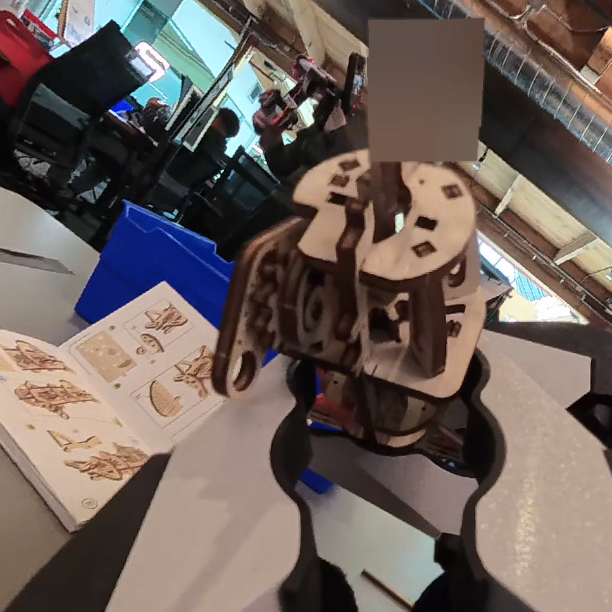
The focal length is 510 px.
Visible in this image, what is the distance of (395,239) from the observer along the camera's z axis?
3.92 inches

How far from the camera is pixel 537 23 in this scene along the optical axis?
12.994 ft

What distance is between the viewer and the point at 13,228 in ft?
1.932

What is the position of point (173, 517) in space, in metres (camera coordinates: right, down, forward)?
(-0.020, 0.034, 0.081)

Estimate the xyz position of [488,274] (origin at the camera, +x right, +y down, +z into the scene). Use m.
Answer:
(1.042, -0.163, 2.805)

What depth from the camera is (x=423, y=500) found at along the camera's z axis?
5.62 inches

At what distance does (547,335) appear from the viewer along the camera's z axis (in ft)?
0.545

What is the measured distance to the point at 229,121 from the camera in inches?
151.62

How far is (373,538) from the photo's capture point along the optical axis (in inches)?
16.55

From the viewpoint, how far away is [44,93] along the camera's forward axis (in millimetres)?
2548

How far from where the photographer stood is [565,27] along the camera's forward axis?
387.3 cm
